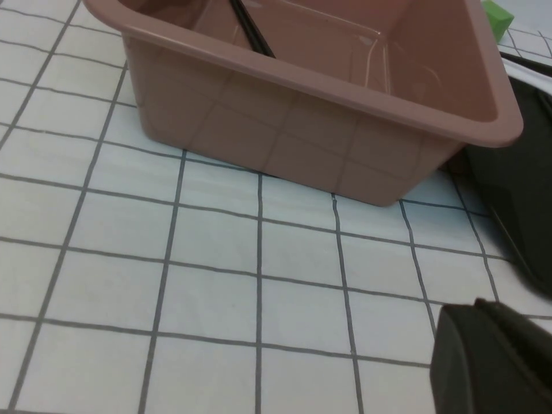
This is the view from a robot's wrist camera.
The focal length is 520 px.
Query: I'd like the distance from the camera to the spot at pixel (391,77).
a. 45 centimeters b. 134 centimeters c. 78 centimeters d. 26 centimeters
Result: a. 45 centimeters
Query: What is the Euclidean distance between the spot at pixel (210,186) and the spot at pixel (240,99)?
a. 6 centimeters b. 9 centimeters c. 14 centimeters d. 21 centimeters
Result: a. 6 centimeters
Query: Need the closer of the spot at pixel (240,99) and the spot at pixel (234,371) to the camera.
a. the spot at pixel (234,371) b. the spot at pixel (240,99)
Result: a. the spot at pixel (234,371)
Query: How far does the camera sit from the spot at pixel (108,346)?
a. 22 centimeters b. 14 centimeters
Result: a. 22 centimeters
